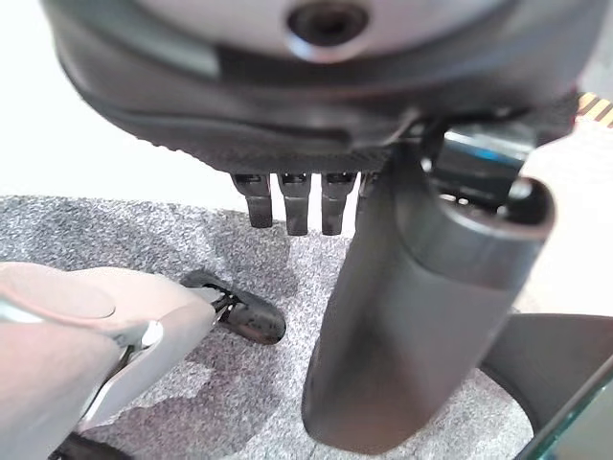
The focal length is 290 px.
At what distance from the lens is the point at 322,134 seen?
0.056 metres

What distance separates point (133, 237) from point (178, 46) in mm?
494

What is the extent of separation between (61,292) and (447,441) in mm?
693

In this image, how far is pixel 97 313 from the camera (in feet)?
0.527

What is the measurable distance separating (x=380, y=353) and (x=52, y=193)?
1.861 feet

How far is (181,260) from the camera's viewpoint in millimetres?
469

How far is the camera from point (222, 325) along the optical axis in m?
0.454

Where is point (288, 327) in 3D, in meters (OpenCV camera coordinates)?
(-0.056, 0.149, 0.505)

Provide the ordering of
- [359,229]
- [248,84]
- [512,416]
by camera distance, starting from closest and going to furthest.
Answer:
[248,84] → [359,229] → [512,416]

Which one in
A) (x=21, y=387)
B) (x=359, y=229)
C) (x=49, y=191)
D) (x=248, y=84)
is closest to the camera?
(x=248, y=84)

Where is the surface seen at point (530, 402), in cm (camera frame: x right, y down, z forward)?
(28.6, 22.0, 39.6)

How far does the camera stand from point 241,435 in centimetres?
47.6

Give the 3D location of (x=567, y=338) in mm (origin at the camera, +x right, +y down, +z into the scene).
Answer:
(333, 131, 391)

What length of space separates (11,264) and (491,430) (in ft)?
2.610

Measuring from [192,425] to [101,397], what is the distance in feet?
1.263

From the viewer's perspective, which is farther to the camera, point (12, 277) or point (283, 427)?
point (283, 427)

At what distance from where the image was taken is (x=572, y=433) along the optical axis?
211 mm

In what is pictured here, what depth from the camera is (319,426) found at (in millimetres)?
85

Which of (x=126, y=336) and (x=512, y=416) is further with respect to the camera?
(x=512, y=416)

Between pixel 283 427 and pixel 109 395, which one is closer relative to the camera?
pixel 109 395

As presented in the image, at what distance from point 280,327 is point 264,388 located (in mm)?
106

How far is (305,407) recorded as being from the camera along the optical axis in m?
0.092

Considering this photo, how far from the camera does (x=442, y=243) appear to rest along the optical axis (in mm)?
48
